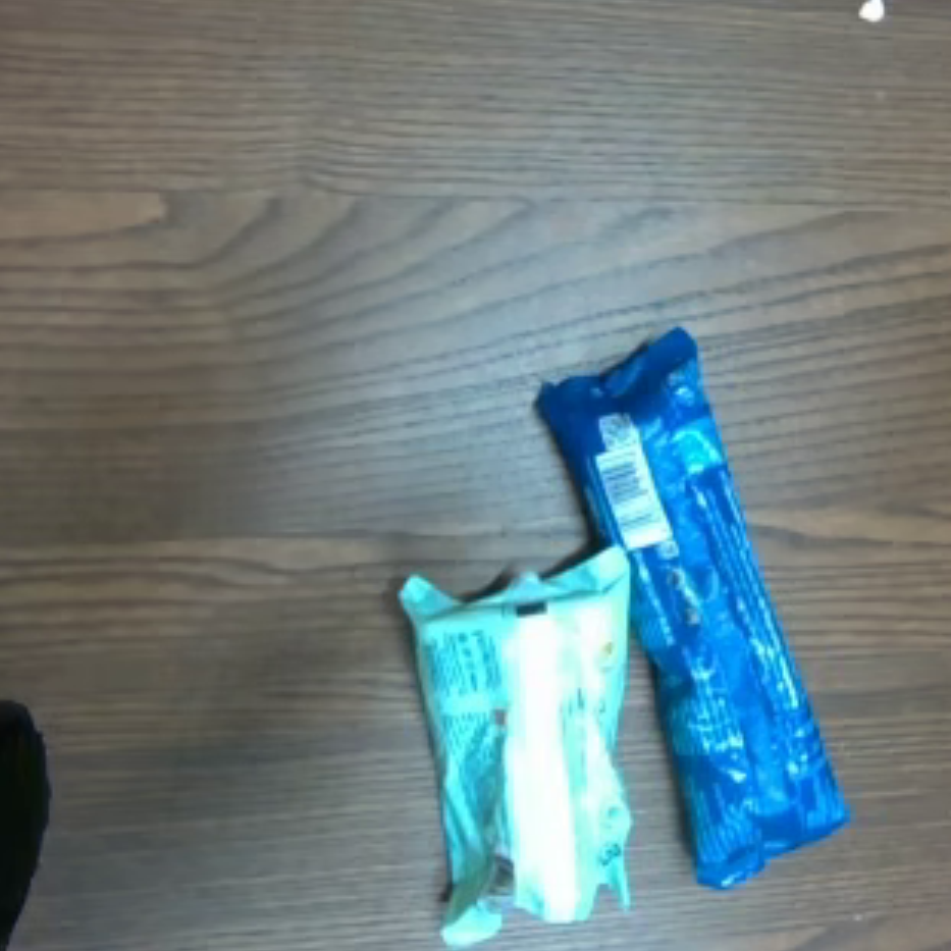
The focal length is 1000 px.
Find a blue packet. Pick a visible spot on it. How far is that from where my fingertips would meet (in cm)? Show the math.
Where the fingertips would meet: pixel (545, 761), depth ≈ 9.5 cm
Blue packet: pixel (628, 417), depth ≈ 35.2 cm
Ahead = object depth − fingertip depth = 35.2 − 9.5 = 25.7 cm
Right of the fingertips ≈ 2.6 cm
Down from the fingertips ≈ -3.1 cm
Straight-line distance = √(ahead² + right² + down²) = √(25.7² + 2.6² + (-3.1)²) = 26.0 cm
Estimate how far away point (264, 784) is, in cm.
34.9
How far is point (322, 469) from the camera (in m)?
0.357
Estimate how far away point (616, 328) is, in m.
0.380
